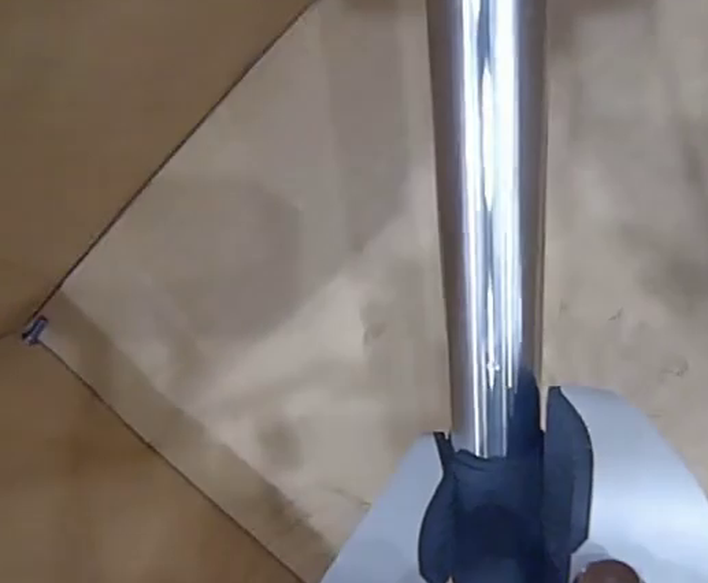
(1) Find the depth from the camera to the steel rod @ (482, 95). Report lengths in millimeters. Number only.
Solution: 92
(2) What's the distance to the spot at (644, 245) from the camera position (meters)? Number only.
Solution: 0.159
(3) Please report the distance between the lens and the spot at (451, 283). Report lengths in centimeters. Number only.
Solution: 10.5
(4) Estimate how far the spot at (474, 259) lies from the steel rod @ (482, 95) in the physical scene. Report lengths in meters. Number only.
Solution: 0.023
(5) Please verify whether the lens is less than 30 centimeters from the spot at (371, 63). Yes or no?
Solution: yes
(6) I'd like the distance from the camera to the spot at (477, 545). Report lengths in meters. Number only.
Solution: 0.111
